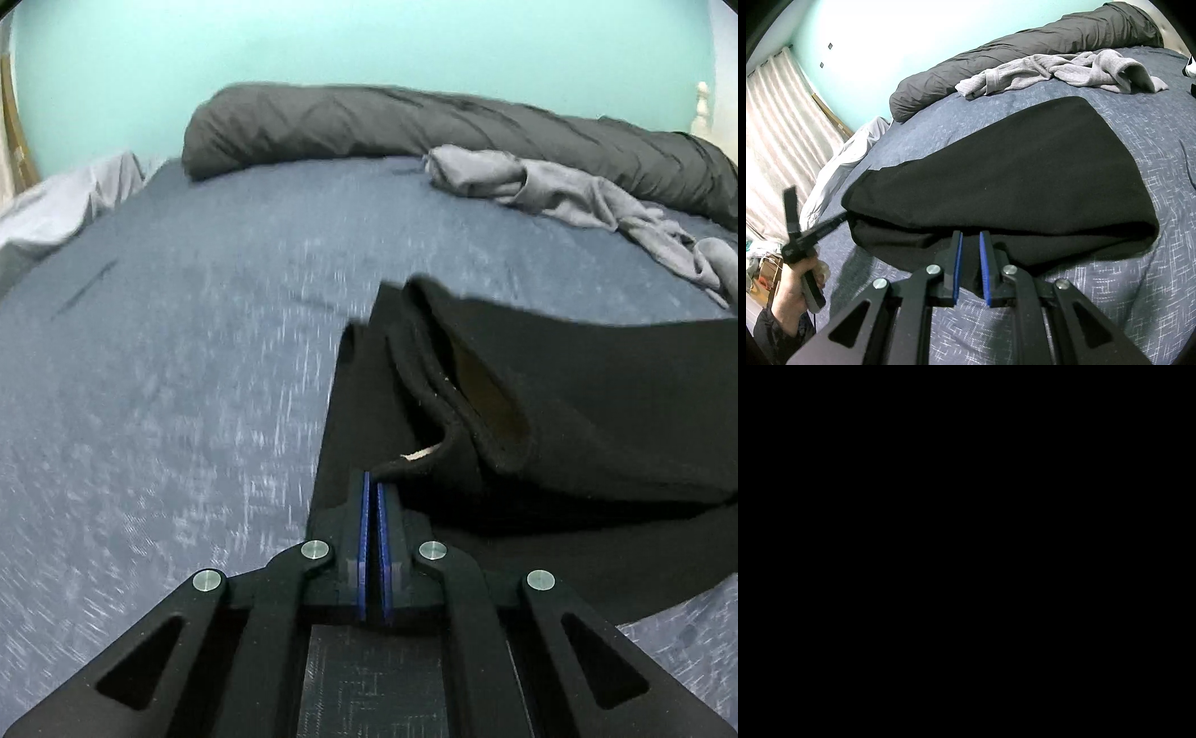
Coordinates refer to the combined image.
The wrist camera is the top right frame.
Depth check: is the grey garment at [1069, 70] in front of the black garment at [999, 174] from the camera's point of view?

no

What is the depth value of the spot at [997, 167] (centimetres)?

17.7 cm

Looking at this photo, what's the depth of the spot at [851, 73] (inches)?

40.0 in

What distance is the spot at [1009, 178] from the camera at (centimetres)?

16.3 cm

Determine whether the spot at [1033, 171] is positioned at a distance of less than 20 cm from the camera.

yes

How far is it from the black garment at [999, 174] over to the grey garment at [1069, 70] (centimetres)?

40.9 cm

